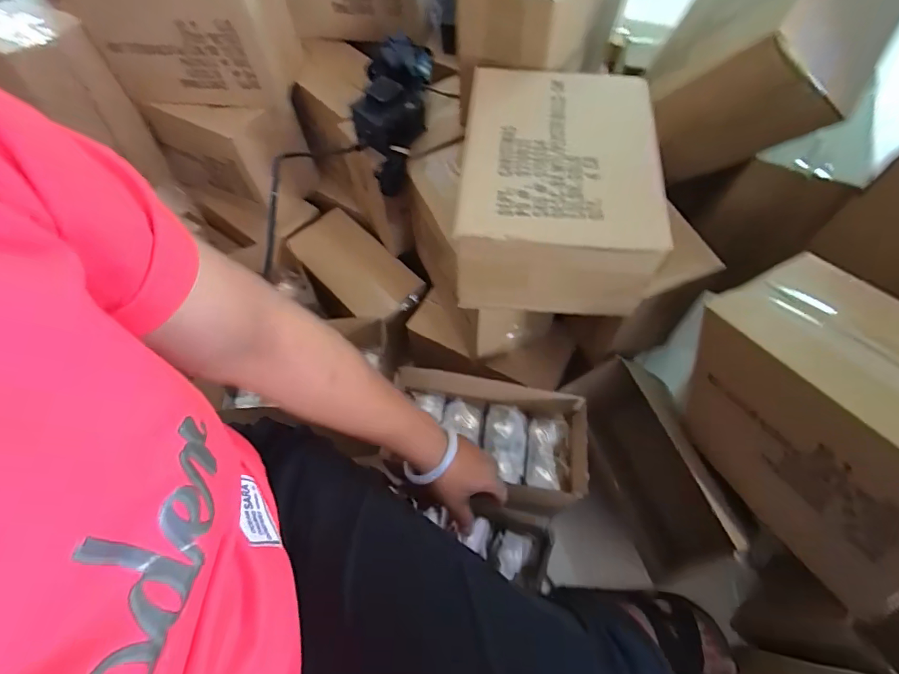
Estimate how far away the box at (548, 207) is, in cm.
49.1
